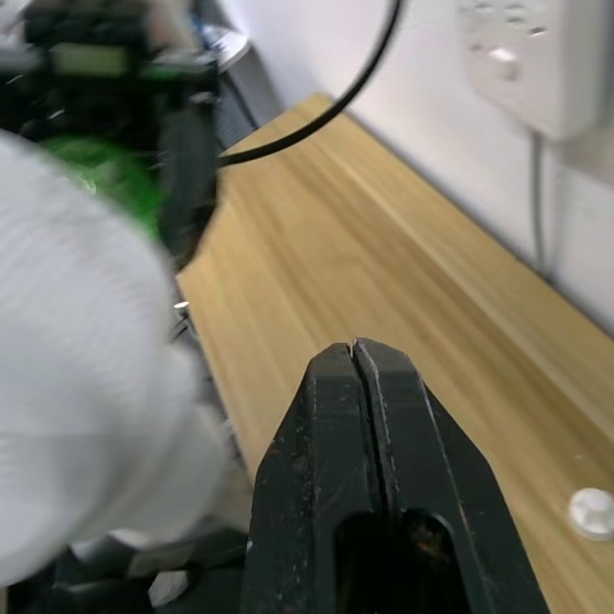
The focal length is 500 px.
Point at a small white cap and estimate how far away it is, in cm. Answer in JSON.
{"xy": [596, 514], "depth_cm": 29.4}
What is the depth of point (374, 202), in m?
0.539
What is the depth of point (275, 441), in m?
0.070
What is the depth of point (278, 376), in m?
0.459
